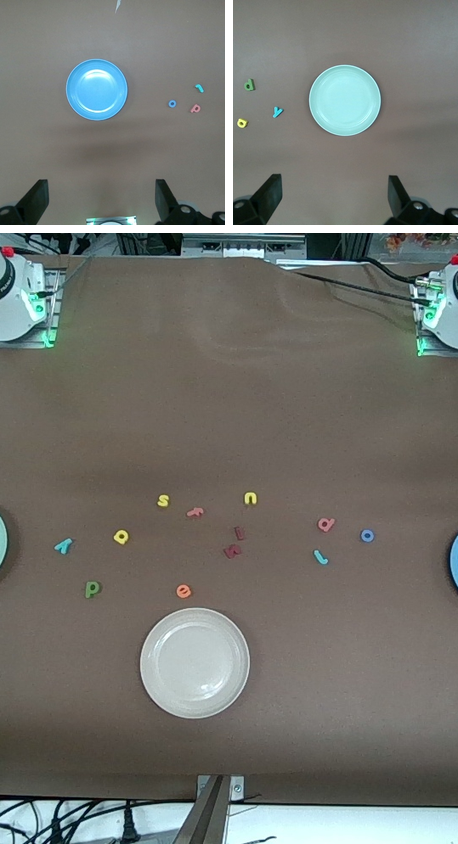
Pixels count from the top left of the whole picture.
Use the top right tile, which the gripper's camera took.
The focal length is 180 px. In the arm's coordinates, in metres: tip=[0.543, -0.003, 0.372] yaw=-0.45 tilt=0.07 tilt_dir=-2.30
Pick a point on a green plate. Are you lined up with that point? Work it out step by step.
Green plate: at (344, 100)
Spot straight below the gripper: (346, 109)
Offset right in the picture ≈ -0.003 m
Offset up in the picture ≈ 0.027 m
Picture right, in the arm's axes = (cos(yaw), sin(yaw)) = (cos(-0.45), sin(-0.45)) = (0.900, -0.435)
Picture up, in the arm's axes = (-sin(yaw), cos(yaw)) = (0.435, 0.900)
Move = offset right × picture right + offset up × picture up = -0.003 × (0.900, -0.435) + 0.027 × (0.435, 0.900) = (0.009, 0.026) m
New position = tip + move = (0.543, -0.003) + (0.009, 0.026) = (0.552, 0.023) m
Distance to move = √(0.009² + 0.026²) = 0.028 m
Lined up (within 0.02 m)? 0.028 ≥ 0.02, so no
